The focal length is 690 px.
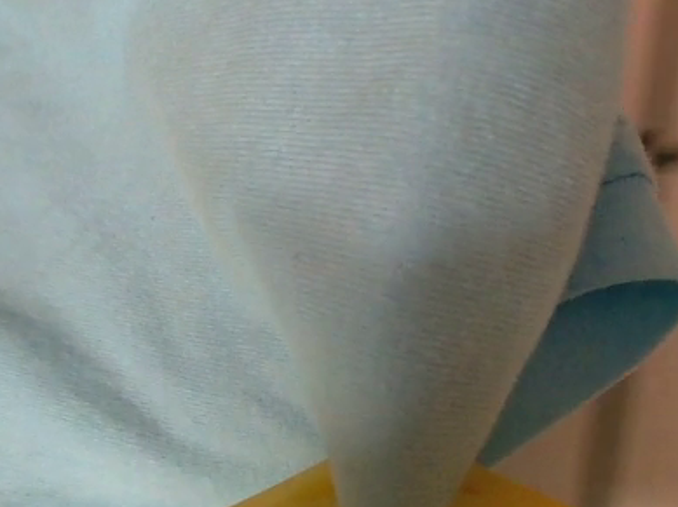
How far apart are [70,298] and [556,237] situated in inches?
4.04

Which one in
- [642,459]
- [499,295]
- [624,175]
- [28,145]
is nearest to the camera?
[499,295]

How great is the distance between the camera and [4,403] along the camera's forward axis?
137 mm

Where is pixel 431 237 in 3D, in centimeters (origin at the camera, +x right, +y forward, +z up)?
(1.0, 7.4, 0.2)

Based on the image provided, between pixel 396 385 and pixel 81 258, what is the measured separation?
92mm

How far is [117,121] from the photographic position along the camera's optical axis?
0.464ft

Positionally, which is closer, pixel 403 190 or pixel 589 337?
pixel 403 190

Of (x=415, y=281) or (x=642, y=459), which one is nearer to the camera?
(x=415, y=281)

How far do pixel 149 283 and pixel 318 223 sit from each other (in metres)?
0.06

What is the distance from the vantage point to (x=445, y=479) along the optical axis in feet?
0.24

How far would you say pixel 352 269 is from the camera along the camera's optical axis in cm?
7.8

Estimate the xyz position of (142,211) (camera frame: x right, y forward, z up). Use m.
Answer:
(-0.039, 0.138, 0.008)

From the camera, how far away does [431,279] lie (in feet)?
0.24

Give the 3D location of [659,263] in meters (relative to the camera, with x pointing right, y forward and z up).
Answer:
(0.046, 0.097, -0.002)

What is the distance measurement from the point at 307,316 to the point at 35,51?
0.352 feet

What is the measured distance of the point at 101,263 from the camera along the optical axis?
14.0cm

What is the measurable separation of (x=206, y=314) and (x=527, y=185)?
0.239 feet

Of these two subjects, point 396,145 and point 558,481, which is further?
point 558,481

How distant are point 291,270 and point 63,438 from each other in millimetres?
74

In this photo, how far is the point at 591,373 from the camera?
11.0 centimetres

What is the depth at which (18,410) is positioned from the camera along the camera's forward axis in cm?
13.6

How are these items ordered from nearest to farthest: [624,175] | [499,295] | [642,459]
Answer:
[499,295]
[624,175]
[642,459]

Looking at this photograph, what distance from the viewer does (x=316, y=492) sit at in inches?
3.10
